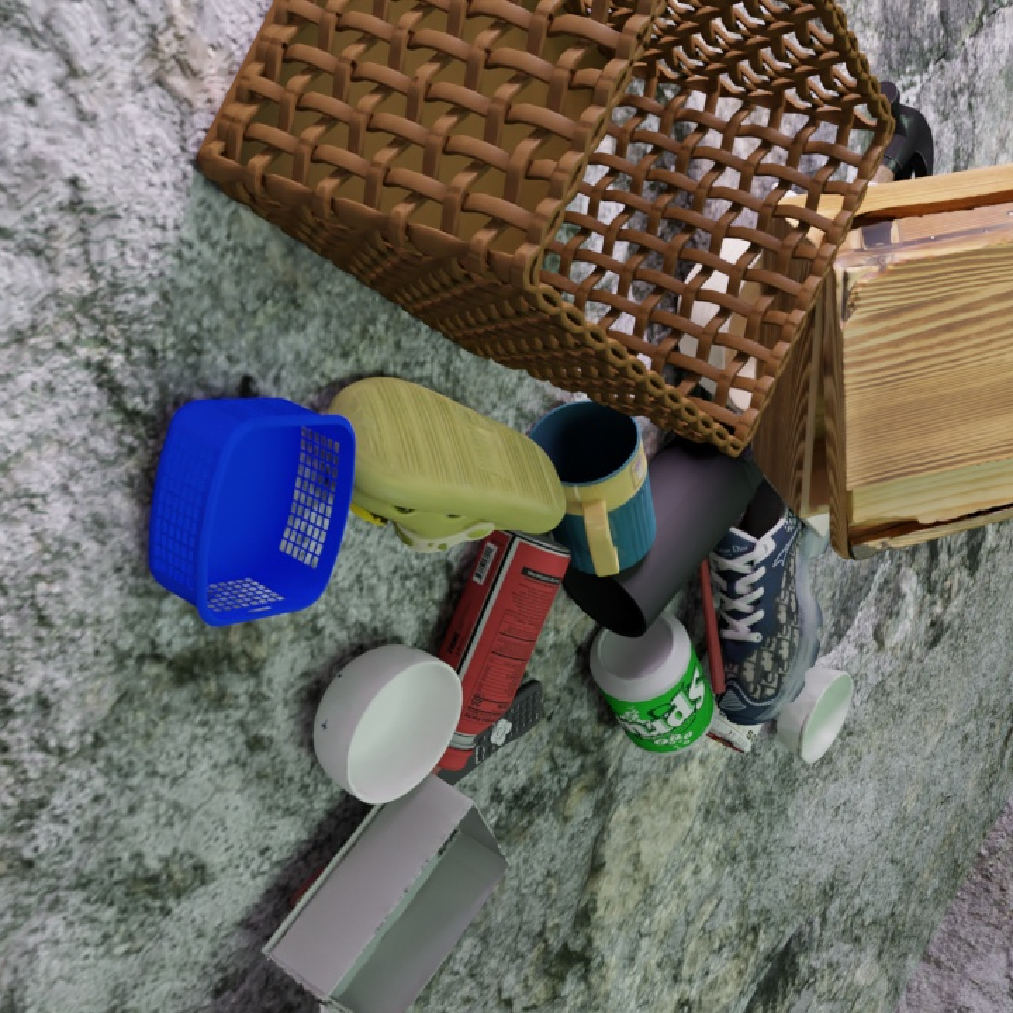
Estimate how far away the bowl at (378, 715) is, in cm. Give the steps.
Opposite edges: (425, 651), (345, 791)
True size across the line of sight ≈ 10.7 cm
Size in the image = √((425 - 345)² + (791 - 651)²) = 161 px
Focal length ≈ 1290 px
Depth = focal length × true size / size in the image = 1290 × 10.7 / 161 = 85.7 cm
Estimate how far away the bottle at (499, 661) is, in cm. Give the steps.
Opposite edges: (531, 536), (437, 769)
True size across the line of sight ≈ 18.0 cm
Size in the image = √((531 - 437)² + (769 - 536)²) = 251 px
Depth = focal length × true size / size in the image = 1290 × 18.0 / 251 = 92.5 cm
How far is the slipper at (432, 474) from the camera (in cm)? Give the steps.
Opposite edges: (329, 406), (563, 517)
True size across the line of sight ≈ 16.2 cm
Size in the image = √((563 - 329)² + (517 - 406)²) = 259 px
Depth = focal length × true size / size in the image = 1290 × 16.2 / 259 = 80.7 cm
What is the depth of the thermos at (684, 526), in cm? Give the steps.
Opposite edges: (747, 451), (598, 626)
True size across the line of sight ≈ 18.8 cm
Size in the image = √((747 - 598)² + (626 - 451)²) = 230 px
Depth = focal length × true size / size in the image = 1290 × 18.8 / 230 = 105.4 cm
